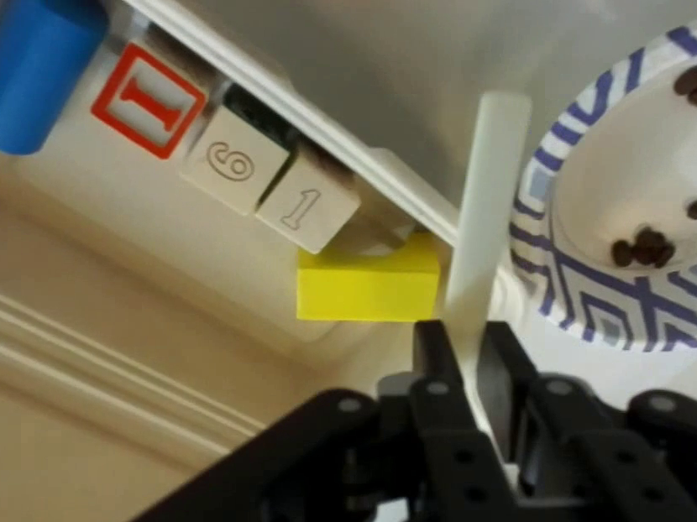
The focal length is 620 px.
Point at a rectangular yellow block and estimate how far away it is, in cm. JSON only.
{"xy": [356, 288], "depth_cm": 26.4}
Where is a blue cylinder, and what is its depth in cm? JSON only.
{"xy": [50, 32], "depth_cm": 20.4}
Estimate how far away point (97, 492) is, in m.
0.329
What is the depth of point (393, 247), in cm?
28.3
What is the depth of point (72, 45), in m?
0.209
